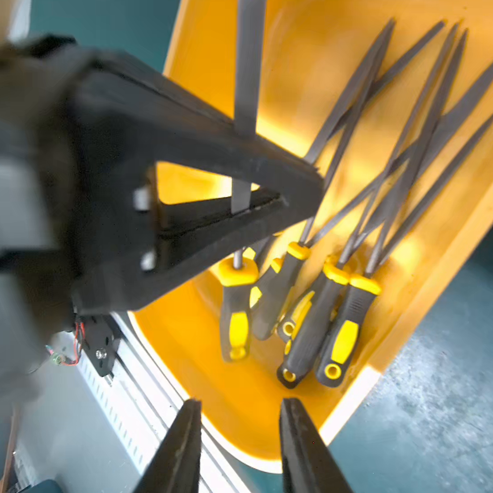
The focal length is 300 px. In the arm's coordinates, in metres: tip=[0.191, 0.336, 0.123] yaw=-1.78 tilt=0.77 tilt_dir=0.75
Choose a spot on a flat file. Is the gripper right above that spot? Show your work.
Flat file: pixel (243, 56)
Where the gripper would land: (332, 341)
Error right in the image ≈ 0.010 m, after correcting for the viewing angle (in raw pixels, the point is left of the landing spot)
Error up in the image ≈ 0.099 m
Image right, in the arm's axes = (cos(yaw), sin(yaw)) = (cos(-1.78), sin(-1.78)) = (-0.208, -0.978)
Image up, in the arm's axes = (-sin(yaw), cos(yaw)) = (0.978, -0.208)
Move = error right × image right + error up × image up = 0.010 × (-0.208, -0.978) + 0.099 × (0.978, -0.208) = (0.095, -0.030) m
New position = tip + move = (0.191, 0.336) + (0.095, -0.030) = (0.286, 0.306) m
Distance to move = √(0.095² + (-0.030)²) = 0.100 m
Lined up (within 0.02 m)? 0.100 ≥ 0.02, so no
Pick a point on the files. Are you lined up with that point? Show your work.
Files: pixel (307, 326)
Where the gripper would land: (332, 341)
Error right in the image ≈ -0.016 m
Error up in the image ≈ 0.006 m
Image right, in the arm's axes = (cos(yaw), sin(yaw)) = (cos(-1.78), sin(-1.78)) = (-0.208, -0.978)
Image up, in the arm's axes = (-sin(yaw), cos(yaw)) = (0.978, -0.208)
Move = error right × image right + error up × image up = -0.016 × (-0.208, -0.978) + 0.006 × (0.978, -0.208) = (0.009, 0.014) m
New position = tip + move = (0.191, 0.336) + (0.009, 0.014) = (0.200, 0.350) m
Distance to move = √(0.009² + 0.014²) = 0.017 m
Lined up (within 0.02 m)? 0.017 < 0.02, so yes
